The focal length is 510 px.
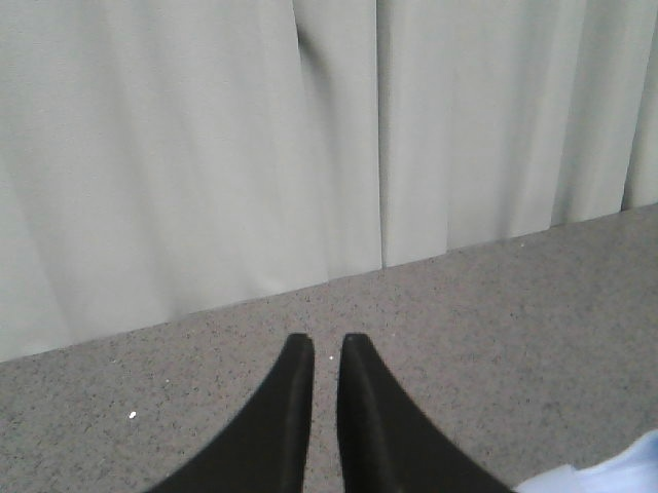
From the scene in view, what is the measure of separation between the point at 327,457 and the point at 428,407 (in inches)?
3.99

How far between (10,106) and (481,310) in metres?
0.486

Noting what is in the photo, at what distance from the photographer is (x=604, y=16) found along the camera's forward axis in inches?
23.53

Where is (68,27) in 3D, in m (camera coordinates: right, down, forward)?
(-0.206, -0.157, 0.404)

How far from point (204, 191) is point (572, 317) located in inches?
16.17

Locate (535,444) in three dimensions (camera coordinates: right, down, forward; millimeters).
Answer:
(167, 177, 415)

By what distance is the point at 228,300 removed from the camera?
22.81 inches

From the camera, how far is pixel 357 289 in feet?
1.951

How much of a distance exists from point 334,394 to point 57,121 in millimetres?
336

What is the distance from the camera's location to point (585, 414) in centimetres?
44.0

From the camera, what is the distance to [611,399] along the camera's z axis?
1.489 ft

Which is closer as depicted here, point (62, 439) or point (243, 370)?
point (62, 439)

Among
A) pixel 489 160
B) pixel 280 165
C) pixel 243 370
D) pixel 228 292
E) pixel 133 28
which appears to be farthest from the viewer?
pixel 489 160

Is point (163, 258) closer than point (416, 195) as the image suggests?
Yes

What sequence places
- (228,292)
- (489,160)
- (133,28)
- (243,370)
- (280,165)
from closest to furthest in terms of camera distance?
(133,28) < (243,370) < (280,165) < (228,292) < (489,160)

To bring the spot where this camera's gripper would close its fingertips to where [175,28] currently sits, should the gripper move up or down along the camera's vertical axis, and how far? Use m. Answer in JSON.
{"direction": "up", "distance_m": 0.200}

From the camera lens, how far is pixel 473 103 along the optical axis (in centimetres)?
58.1

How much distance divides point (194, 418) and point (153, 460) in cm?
4.6

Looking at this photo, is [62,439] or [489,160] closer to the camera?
[62,439]

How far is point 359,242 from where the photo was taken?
604 millimetres

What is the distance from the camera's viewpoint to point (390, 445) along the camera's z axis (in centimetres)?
7.2

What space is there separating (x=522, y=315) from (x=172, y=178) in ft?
1.293

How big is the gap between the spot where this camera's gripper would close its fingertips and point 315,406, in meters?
0.356

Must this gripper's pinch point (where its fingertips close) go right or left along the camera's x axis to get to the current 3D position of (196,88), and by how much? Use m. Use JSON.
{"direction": "left", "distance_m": 0.119}

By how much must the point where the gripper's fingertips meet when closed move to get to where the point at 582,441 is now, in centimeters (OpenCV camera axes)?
(20.6, 14.2, 30.0)

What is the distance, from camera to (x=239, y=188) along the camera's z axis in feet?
1.708

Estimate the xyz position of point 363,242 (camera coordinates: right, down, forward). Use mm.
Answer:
(40, 20, 606)
